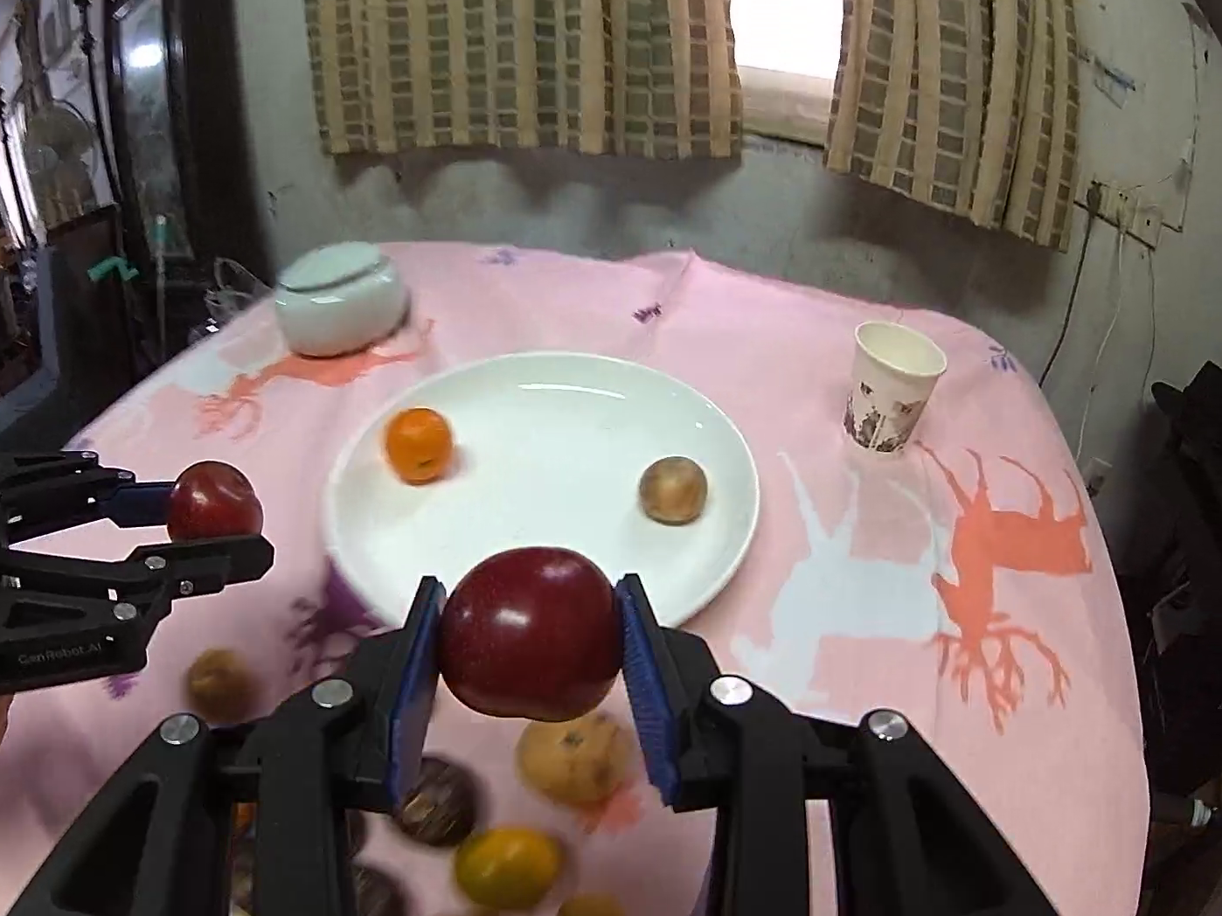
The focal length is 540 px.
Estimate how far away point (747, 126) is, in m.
0.767
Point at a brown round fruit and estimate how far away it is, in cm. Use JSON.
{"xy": [674, 485], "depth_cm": 29.4}
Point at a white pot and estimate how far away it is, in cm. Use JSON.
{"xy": [339, 300], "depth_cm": 46.2}
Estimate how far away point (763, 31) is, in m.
0.666
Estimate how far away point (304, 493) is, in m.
0.350
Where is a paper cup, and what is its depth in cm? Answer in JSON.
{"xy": [873, 402], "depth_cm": 31.1}
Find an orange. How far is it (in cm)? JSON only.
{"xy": [417, 433], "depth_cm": 32.6}
